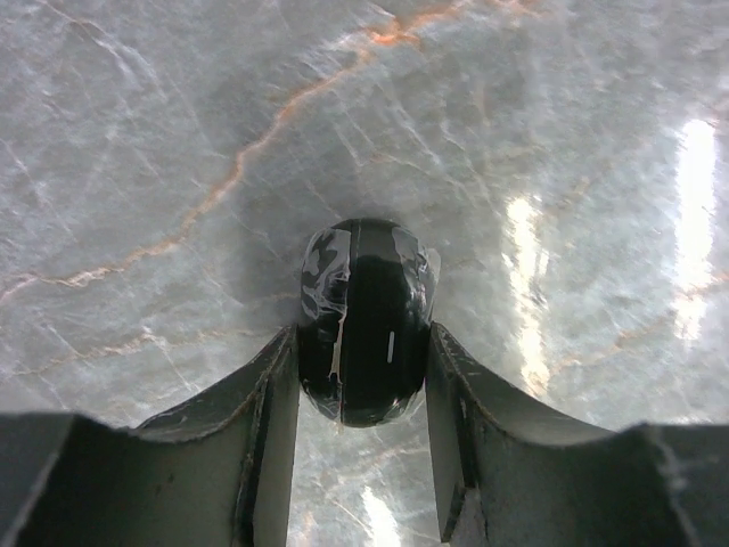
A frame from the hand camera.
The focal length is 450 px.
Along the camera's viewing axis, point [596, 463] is 4.4 cm out.
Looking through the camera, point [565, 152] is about 13.8 cm away.
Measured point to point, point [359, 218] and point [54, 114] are 9.4 cm apart.
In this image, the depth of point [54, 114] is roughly 12.8 cm.
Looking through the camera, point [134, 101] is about 12.8 cm away.
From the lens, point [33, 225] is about 13.8 cm away.
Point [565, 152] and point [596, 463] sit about 11.6 cm from each other.
